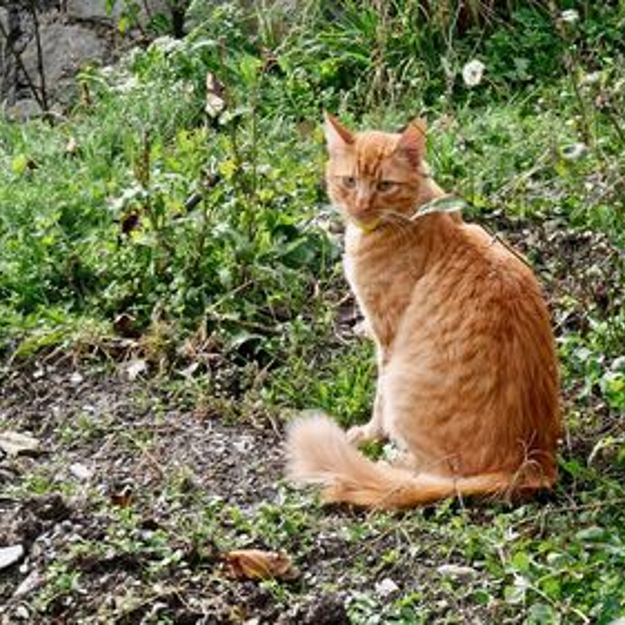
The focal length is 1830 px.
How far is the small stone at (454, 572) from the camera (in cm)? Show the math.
Edge pixels: (436, 570), (477, 572)
Actual span ≈ 8.8 cm
Apparent span = sqrt((477 - 436)^2 + (572 - 570)^2) = 41 px
Depth = focal length * actual span / apparent span = 1830 * 8.8 / 41 = 392.8 cm
